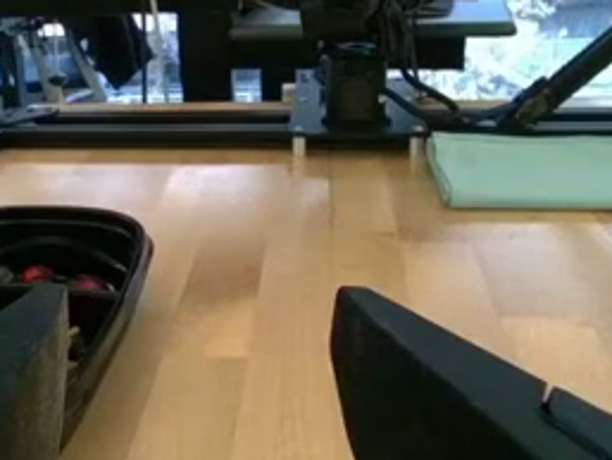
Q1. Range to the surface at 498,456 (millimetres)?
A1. About 71 mm

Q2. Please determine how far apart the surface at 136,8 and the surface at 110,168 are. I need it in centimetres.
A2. About 45.7 cm

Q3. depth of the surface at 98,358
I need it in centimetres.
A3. About 34.1 cm

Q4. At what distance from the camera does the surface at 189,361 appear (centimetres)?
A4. About 42.4 cm

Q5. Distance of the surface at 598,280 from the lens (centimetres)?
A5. About 52.6 cm

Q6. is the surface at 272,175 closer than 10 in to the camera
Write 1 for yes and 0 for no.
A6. 0

